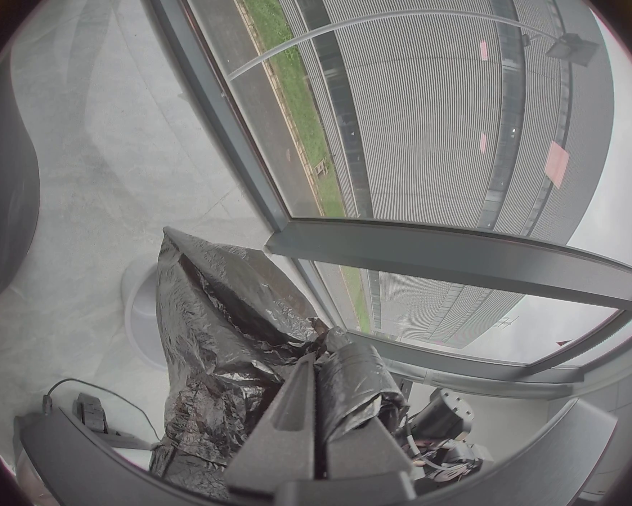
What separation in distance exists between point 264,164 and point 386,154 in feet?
1.38

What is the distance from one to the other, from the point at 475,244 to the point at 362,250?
0.36 m

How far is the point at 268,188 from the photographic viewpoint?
2.218 feet

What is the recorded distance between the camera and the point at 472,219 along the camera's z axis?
464mm

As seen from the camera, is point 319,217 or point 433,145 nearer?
point 433,145

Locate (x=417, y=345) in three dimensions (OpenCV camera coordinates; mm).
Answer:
(913, 820, 1441)

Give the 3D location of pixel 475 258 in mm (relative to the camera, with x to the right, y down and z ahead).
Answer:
(457, 13, 437)

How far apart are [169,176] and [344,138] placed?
1.601 ft

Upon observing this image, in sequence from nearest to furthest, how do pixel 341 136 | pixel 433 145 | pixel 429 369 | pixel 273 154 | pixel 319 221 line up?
1. pixel 433 145
2. pixel 341 136
3. pixel 273 154
4. pixel 319 221
5. pixel 429 369

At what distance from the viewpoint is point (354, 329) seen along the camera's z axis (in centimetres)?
169.0

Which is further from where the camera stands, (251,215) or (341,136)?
(251,215)

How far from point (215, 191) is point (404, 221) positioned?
0.63 metres

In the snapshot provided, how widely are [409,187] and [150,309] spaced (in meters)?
0.81

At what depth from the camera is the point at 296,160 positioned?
590 millimetres

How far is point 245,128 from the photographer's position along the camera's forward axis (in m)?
0.53

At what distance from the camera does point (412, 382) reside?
54.55 inches

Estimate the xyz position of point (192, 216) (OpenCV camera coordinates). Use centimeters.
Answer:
(-36.2, -11.0, 48.2)

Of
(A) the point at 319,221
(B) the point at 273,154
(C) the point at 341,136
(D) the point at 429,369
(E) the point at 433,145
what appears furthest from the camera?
(D) the point at 429,369

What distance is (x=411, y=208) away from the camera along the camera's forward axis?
1.800ft

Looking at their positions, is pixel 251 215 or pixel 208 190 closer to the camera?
pixel 208 190

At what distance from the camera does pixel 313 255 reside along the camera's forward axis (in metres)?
0.69

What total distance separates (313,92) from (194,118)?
1.148 feet

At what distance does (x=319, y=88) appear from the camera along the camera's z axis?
15.15 inches
